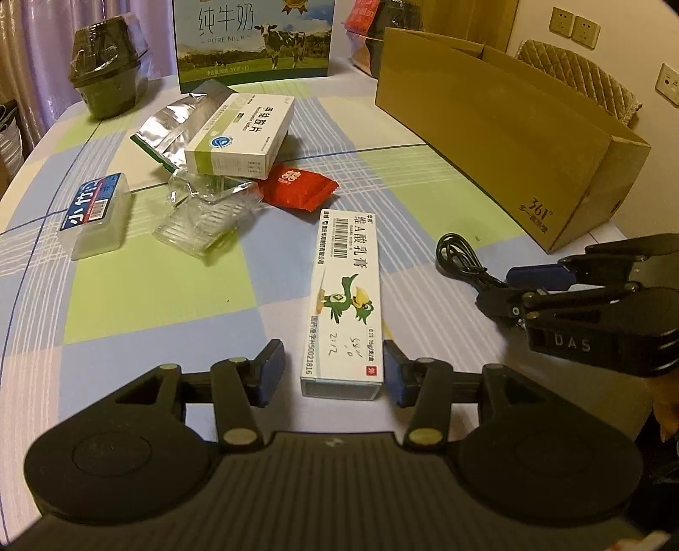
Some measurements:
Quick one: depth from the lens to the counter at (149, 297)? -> 0.191 m
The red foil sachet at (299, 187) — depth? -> 0.250 m
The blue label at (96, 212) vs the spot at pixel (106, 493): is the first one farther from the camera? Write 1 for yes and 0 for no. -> 1
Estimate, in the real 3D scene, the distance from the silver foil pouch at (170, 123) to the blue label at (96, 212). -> 0.119 m
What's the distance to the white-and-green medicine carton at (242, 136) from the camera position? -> 0.237 m
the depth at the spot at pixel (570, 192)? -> 0.207 m
